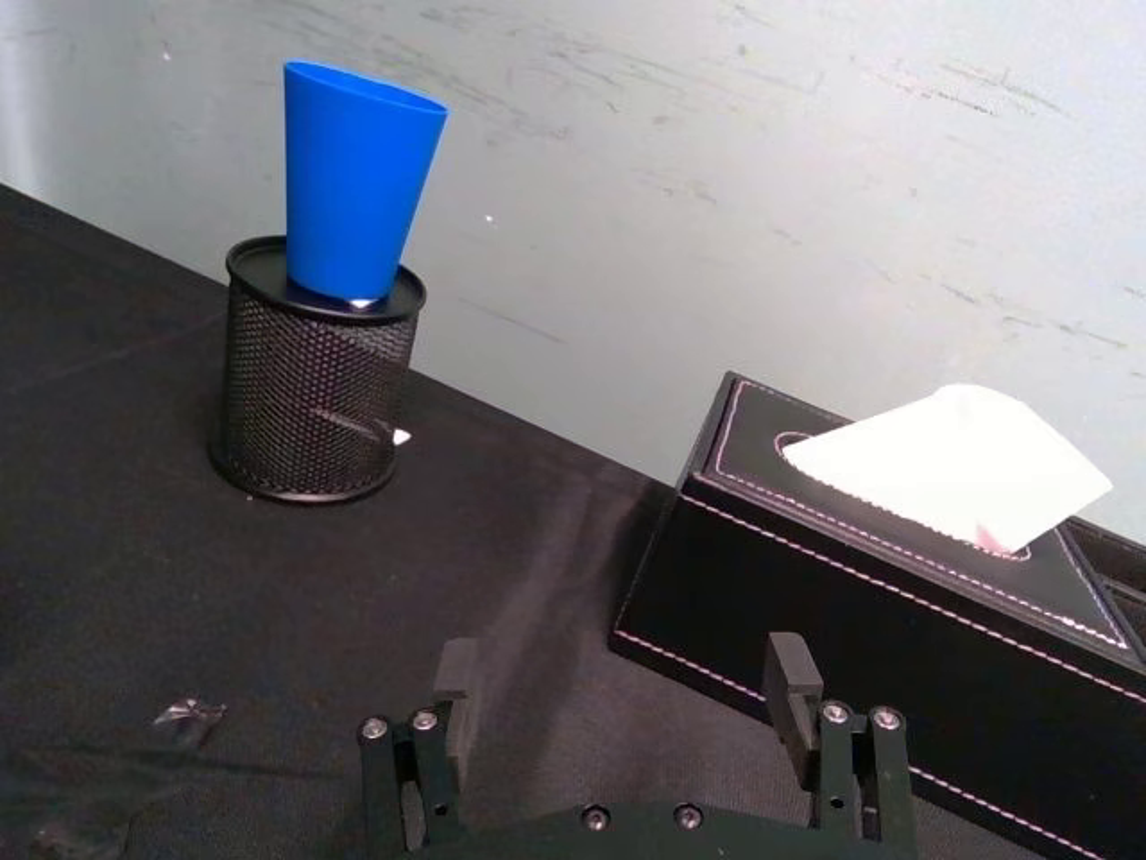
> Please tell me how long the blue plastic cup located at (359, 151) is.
9.2 centimeters
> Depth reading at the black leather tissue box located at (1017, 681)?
25.0 centimeters
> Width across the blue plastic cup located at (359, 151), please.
5.1 centimeters
